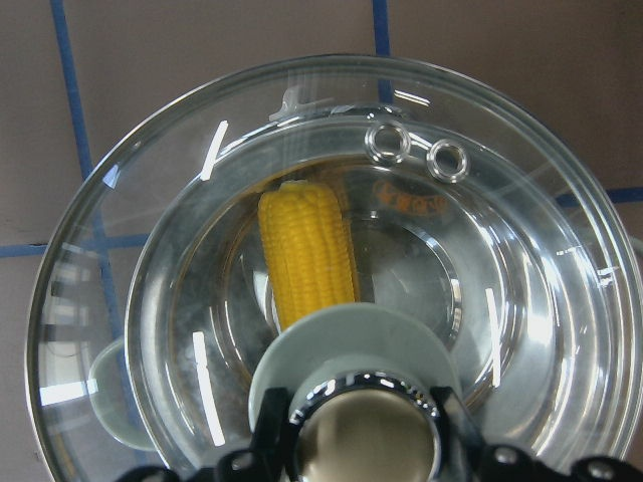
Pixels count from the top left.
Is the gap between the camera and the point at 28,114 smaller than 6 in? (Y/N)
N.

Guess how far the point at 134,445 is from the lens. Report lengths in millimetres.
The depth is 209 mm.

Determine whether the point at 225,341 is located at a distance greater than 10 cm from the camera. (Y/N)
Y.

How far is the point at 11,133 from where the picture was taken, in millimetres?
Maybe 371 mm.

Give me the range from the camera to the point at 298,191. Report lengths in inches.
Looks like 9.3 in.

